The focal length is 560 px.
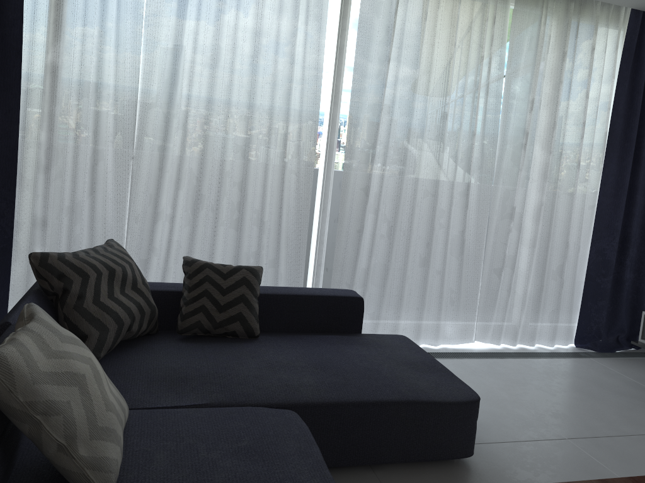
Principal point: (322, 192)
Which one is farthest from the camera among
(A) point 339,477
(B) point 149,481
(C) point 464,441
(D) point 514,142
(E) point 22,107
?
(D) point 514,142

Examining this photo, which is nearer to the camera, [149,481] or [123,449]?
[149,481]

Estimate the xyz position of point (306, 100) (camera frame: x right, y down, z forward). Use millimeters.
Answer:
(-103, -583, 3558)

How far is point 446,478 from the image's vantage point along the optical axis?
7.38ft

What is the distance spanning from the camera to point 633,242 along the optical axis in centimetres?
427

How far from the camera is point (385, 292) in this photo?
147 inches

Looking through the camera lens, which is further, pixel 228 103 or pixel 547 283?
pixel 547 283

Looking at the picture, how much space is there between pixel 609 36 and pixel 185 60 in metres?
3.06

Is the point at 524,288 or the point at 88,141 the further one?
the point at 524,288

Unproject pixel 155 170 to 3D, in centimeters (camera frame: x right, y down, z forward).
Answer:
(-100, -13, 332)

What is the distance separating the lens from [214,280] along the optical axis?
2.74 metres

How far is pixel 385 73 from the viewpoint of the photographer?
3555mm

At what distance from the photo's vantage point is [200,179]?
11.0ft

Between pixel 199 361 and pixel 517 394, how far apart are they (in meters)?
1.92

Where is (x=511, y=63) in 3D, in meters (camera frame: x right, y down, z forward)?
(1.31, -0.89, 3.87)

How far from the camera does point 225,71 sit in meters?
3.41

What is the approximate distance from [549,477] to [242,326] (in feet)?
4.88

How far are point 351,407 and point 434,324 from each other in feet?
6.01

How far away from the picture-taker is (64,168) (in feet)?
10.6

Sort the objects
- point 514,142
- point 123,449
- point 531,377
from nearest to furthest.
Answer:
point 123,449
point 531,377
point 514,142

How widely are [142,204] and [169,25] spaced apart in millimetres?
1085

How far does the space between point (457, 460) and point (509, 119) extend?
7.74 ft

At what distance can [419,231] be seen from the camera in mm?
3822
